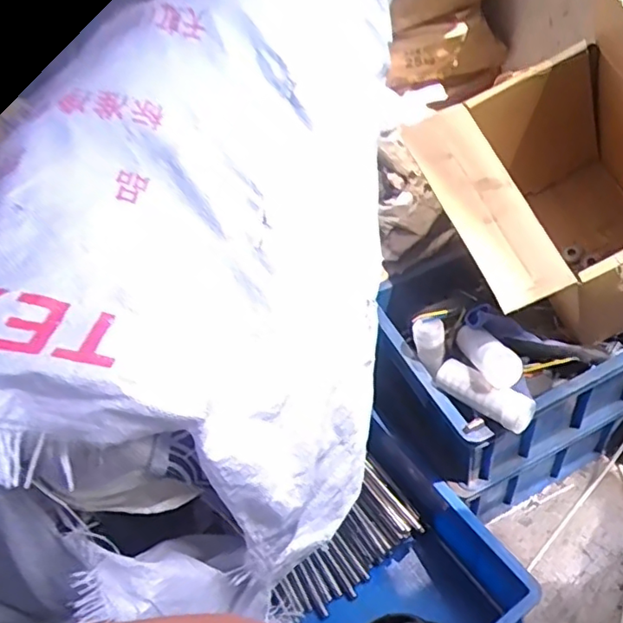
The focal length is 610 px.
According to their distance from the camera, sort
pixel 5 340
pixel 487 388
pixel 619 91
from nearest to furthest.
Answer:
pixel 5 340 → pixel 487 388 → pixel 619 91

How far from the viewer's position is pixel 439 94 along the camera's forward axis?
1.51m

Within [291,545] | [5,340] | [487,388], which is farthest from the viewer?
[487,388]

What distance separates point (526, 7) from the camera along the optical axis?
142.1 centimetres

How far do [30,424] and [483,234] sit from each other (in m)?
0.49

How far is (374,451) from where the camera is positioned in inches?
35.92

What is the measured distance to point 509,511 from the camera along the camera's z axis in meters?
0.89

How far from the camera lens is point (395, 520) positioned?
865mm

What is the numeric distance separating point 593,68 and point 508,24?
742mm

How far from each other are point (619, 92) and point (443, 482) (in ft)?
1.89

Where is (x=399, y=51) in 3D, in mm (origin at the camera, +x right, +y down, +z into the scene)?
(202, -556, 1383)

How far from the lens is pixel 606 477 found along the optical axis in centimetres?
90.0

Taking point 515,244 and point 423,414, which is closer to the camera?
point 515,244

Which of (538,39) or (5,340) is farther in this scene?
(538,39)

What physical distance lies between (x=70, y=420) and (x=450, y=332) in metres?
0.47

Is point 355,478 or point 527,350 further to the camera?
point 527,350

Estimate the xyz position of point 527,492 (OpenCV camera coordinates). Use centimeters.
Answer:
(35.0, 29.4, 91.4)

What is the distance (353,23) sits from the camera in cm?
90.1

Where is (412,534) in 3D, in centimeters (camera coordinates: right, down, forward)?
(15.6, 34.6, 89.5)

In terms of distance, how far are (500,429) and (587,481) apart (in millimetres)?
350

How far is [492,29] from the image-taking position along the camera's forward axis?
148.7cm

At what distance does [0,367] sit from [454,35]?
1.22 meters

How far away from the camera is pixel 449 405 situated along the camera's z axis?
73.9 cm
